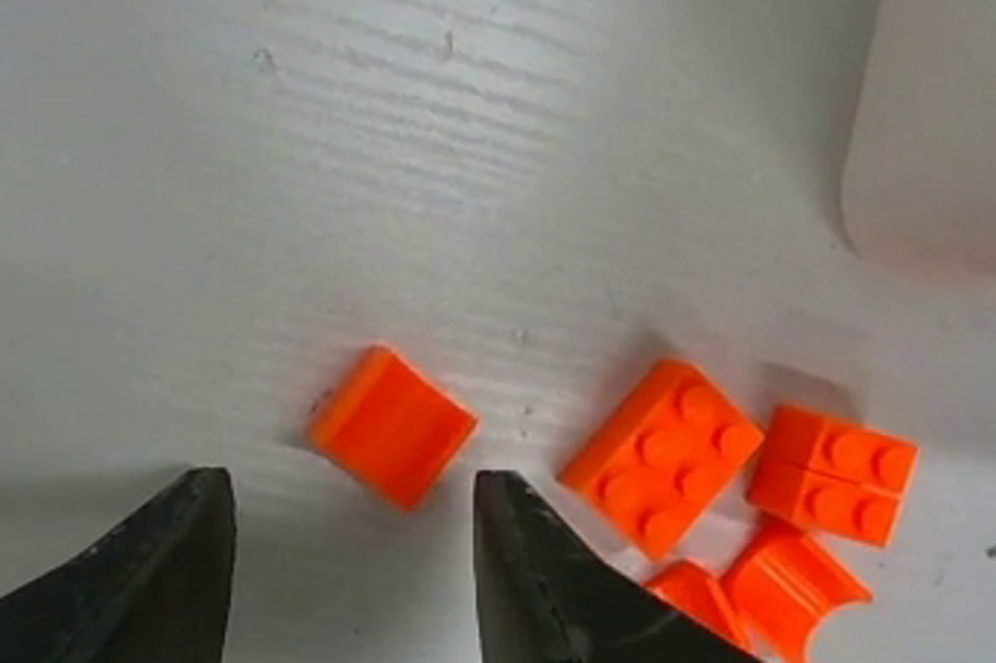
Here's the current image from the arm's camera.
the orange lego near x=389, y=427 distance (gripper tips) ... 0.9 centimeters
hand lateral shift for the small orange brick near x=804, y=439 ... Right by 6.1 centimeters
forward end effector travel left to the small orange brick near x=804, y=439 ... 1.1 centimeters
